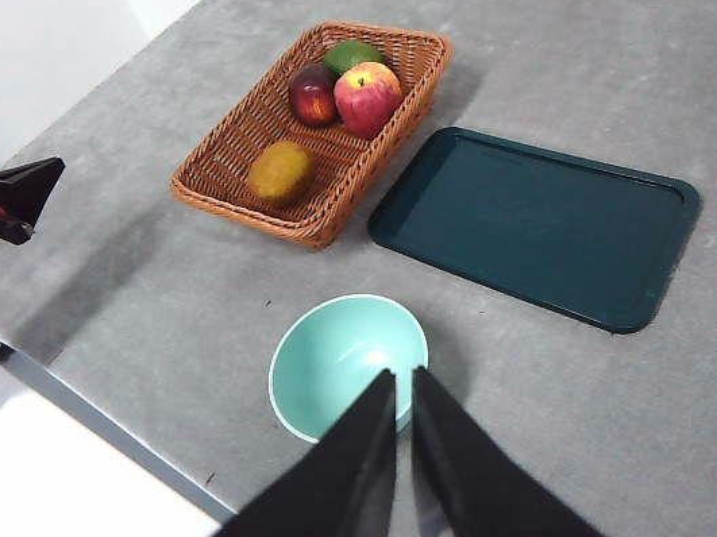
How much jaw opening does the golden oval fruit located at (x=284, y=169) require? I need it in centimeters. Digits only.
7.0
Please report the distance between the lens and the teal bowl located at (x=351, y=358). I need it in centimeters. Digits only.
48.6
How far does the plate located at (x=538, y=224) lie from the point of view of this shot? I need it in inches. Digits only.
21.5
